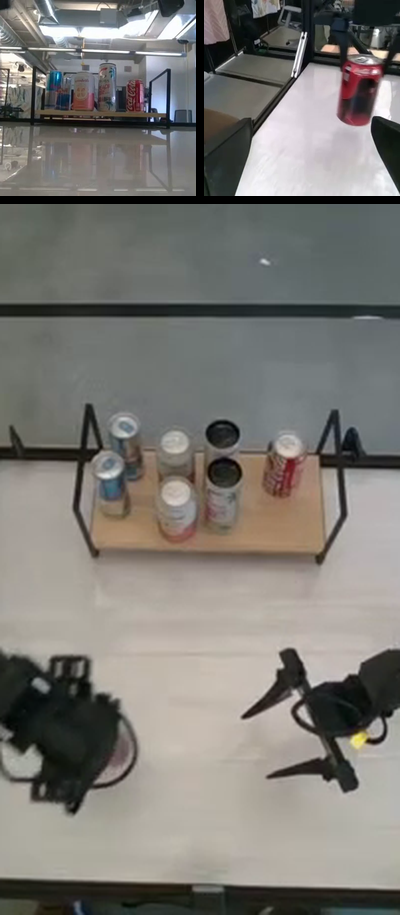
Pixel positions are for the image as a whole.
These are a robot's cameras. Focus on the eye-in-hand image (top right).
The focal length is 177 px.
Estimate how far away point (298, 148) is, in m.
0.340
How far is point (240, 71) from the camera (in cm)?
226.5
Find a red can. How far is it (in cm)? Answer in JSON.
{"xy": [358, 89], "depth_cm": 28.7}
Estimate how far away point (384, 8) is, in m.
0.223
